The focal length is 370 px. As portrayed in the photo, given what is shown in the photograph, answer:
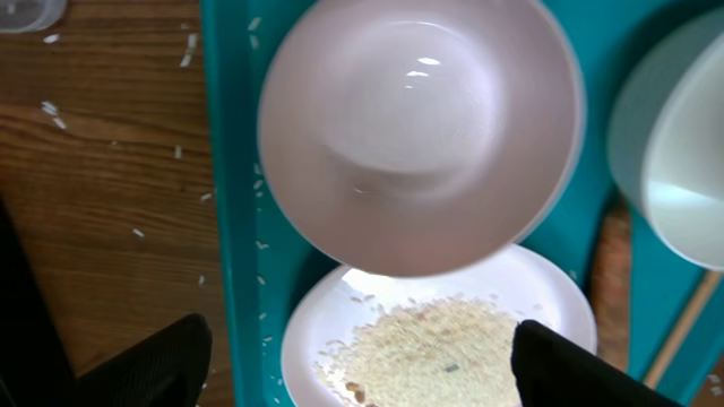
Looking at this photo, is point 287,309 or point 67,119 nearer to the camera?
point 67,119

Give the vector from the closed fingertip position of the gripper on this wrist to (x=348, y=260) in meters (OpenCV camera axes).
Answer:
(-0.006, -0.008, 0.071)

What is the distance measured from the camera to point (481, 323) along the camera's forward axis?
0.747 feet

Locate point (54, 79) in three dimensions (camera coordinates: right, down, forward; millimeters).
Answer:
(-149, -60, 175)

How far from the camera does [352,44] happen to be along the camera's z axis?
16.2cm

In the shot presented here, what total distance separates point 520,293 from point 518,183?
92 mm

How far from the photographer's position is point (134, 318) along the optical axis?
0.235m

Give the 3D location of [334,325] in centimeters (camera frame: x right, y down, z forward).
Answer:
(-1.8, 7.6, 23.2)

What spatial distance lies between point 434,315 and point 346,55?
0.156m

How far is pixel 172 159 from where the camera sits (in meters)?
0.192

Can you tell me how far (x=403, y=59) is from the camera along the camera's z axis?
0.168 metres

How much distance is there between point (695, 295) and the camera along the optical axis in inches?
8.85

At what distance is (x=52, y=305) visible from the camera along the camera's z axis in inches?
9.06

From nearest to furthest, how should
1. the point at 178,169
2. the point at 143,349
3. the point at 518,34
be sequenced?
1. the point at 143,349
2. the point at 518,34
3. the point at 178,169

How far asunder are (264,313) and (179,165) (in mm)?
103

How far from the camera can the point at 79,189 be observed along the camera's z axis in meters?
0.198

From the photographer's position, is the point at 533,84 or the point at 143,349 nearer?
the point at 143,349

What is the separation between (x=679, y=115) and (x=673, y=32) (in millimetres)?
54

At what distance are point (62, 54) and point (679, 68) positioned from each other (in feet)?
0.855

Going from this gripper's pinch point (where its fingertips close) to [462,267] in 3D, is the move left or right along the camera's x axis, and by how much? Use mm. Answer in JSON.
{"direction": "right", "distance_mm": 44}

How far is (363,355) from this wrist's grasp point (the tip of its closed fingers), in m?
0.159

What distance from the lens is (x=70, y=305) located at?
23.0 cm

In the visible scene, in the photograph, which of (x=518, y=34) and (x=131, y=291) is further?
(x=131, y=291)

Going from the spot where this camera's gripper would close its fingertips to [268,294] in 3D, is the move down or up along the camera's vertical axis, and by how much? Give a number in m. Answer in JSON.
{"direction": "down", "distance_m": 0.021}

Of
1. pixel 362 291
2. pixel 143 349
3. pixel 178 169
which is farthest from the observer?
pixel 362 291

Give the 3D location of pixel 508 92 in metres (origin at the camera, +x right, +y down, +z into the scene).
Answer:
(0.066, -0.051, 0.166)

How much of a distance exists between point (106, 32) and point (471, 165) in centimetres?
18.3
